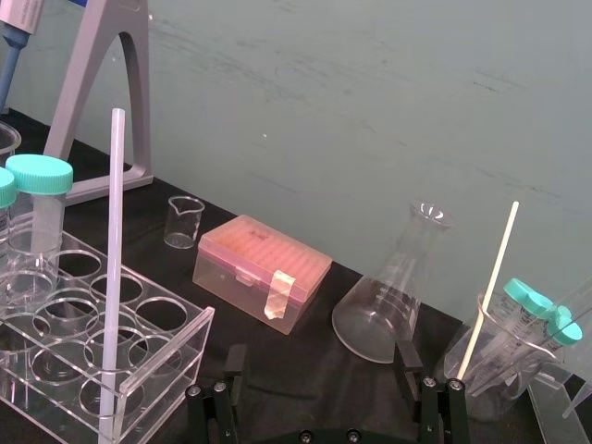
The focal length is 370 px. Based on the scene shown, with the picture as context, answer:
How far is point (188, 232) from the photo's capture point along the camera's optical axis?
1.328ft

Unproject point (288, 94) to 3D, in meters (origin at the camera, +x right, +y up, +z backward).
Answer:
(-0.023, 0.260, -0.709)

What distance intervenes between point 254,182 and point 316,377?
0.547 m

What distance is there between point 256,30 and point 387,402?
0.669 meters

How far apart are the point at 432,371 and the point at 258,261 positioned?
20.8 centimetres

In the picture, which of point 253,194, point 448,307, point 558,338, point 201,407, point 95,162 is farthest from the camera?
point 253,194

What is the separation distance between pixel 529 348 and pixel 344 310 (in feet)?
0.521

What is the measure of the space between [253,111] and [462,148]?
1.329 feet

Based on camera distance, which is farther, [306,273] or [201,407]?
[306,273]

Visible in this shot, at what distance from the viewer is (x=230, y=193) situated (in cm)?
82.5

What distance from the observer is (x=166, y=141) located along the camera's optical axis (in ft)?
2.754

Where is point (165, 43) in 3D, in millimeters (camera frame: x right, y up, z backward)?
(-283, 390, -761)

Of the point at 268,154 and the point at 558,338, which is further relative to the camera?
the point at 268,154

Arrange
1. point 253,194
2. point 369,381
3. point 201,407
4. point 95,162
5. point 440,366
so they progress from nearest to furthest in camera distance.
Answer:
point 201,407 → point 369,381 → point 440,366 → point 95,162 → point 253,194

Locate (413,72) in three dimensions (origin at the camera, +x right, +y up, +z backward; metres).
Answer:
(0.196, 0.267, -0.622)

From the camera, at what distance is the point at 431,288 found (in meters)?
0.731

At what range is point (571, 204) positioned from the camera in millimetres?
604

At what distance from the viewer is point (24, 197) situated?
0.212 m

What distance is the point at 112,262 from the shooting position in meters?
0.194

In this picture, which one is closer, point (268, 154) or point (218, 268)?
point (218, 268)

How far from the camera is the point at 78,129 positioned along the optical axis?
91.4cm

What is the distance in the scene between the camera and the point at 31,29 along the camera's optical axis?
0.361 m

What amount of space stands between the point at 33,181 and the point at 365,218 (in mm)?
598
